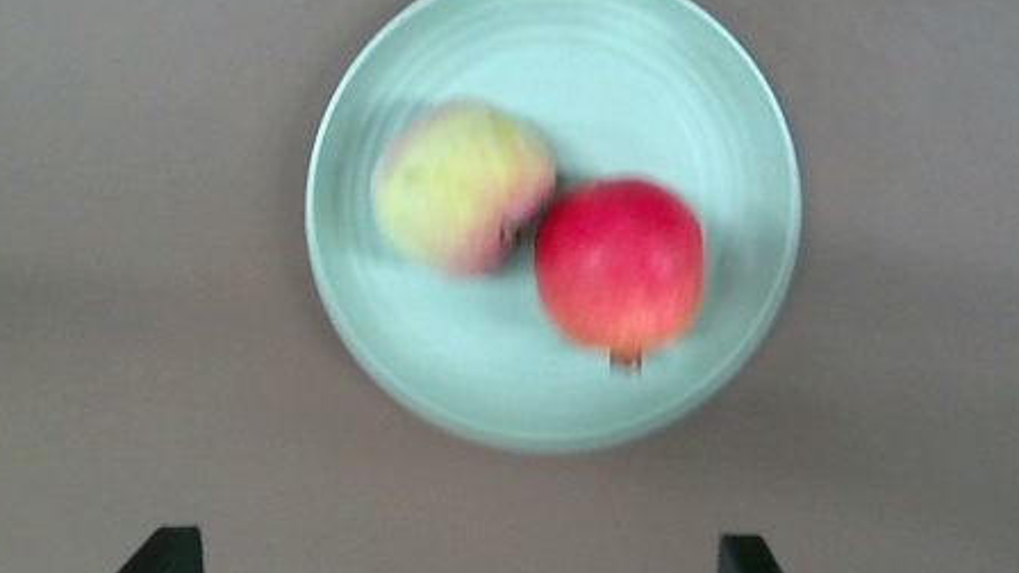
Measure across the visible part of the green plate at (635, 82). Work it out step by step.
True span ≈ 22.7 cm
Edges: (308, 205), (799, 205)
Apparent span = 799 − 308 = 491 px
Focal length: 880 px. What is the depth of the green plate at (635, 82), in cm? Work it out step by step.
Depth = focal length × true span / apparent span = 880 × 22.7 / 491 = 40.7 cm
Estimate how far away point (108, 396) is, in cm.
44.2
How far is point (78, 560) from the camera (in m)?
0.46
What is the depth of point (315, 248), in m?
0.40
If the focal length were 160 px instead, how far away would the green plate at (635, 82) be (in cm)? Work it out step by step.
Depth = focal length × true span / apparent span = 160 × 22.7 / 491 = 7.4 cm
